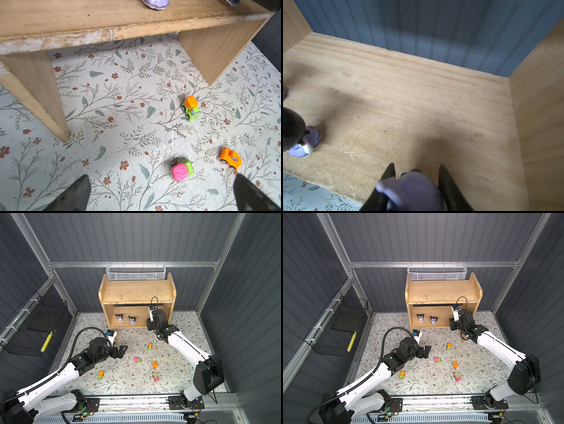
spatial distance the pink car at 182,170 to the point at 219,52 = 28.1cm
distance between the point at 240,97 and the point at 148,192 = 36.3cm
which nearer the point at 227,40 or the pink car at 182,170 = the pink car at 182,170
3D dist the point at 227,40 to the point at 133,76 = 24.7cm
the point at 133,76 distance from lens = 38.5cm
the point at 71,180 depth value = 27.1cm
